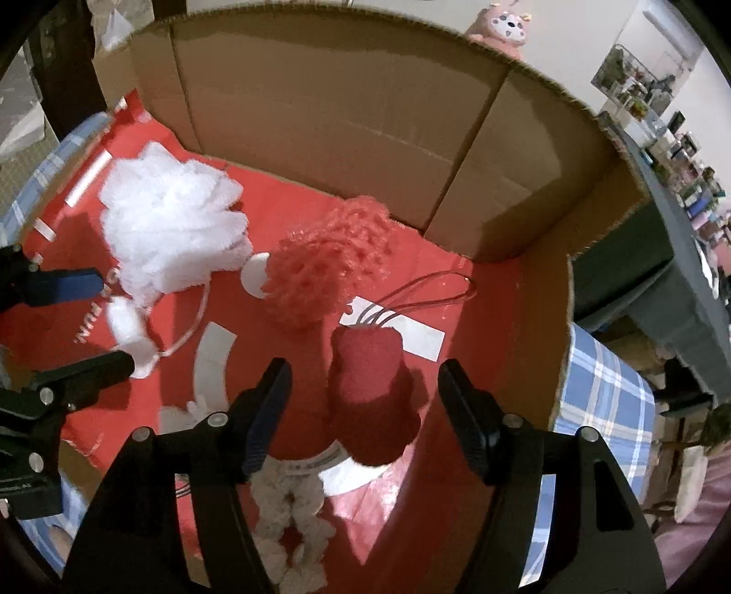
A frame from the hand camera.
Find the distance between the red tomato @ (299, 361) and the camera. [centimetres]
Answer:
I can't find the red tomato in this picture.
